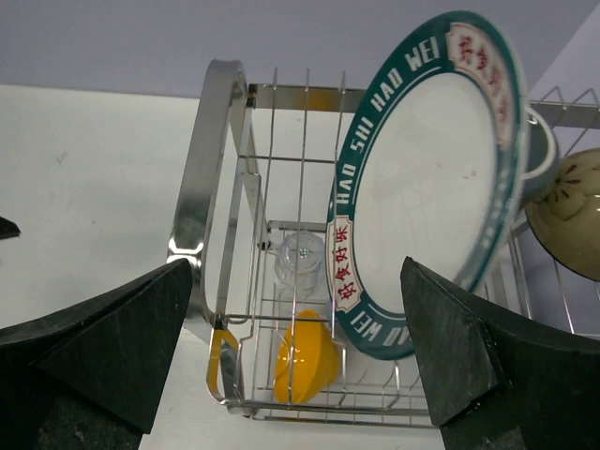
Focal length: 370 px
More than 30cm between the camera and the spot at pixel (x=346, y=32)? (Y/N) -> Y
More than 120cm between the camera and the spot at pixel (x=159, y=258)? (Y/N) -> N
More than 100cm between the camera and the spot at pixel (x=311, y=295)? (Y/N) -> N
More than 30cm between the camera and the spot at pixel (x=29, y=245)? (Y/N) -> Y
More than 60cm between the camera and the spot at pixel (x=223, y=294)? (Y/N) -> N
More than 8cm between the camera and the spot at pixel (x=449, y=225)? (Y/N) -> Y
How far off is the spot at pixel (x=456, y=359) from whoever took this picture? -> 9.4cm
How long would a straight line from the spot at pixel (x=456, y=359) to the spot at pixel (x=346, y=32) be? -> 64.4cm
